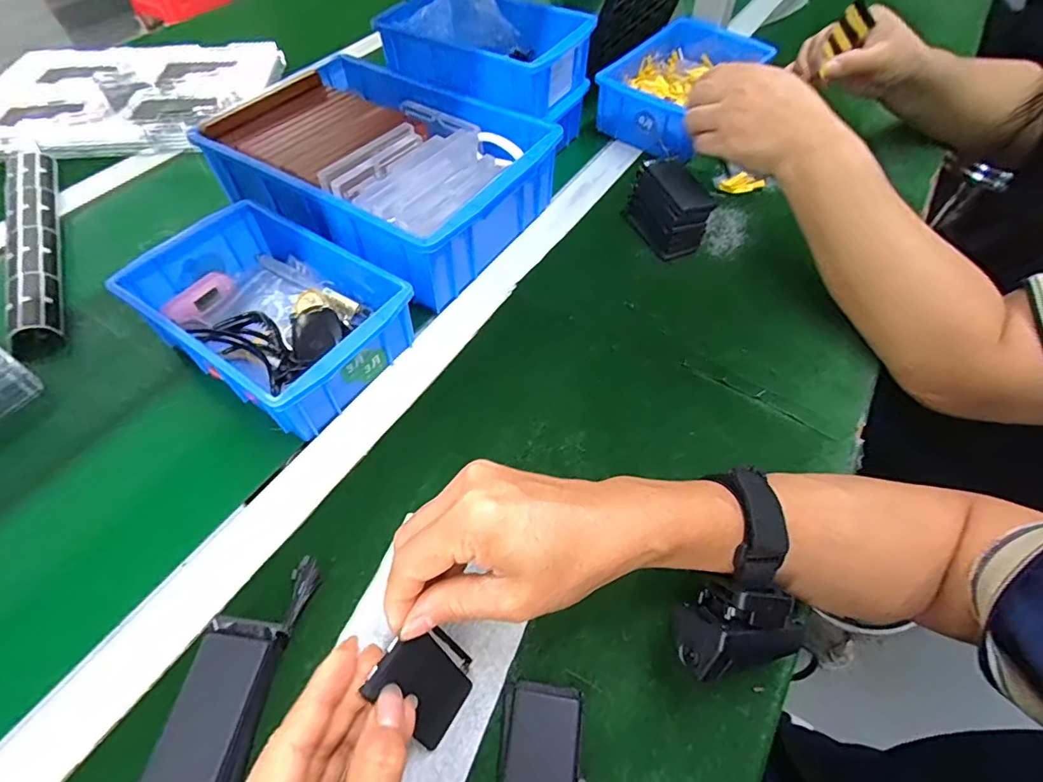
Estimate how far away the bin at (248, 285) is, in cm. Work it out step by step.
Endpoints: (170, 238), (371, 382)
Real size ≈ 19.9 cm
Apparent size = √((371 - 170)² + (382 - 238)²) = 247 px
Focal length ≈ 510 px
Depth = focal length × real size / apparent size = 510 × 19.9 / 247 = 41.1 cm
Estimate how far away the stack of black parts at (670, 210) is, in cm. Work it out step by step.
Endpoints: (636, 172), (700, 244)
Real size ≈ 9.4 cm
Apparent size = √((700 - 636)² + (244 - 172)²) = 96 px
Depth = focal length × real size / apparent size = 510 × 9.4 / 96 = 49.9 cm
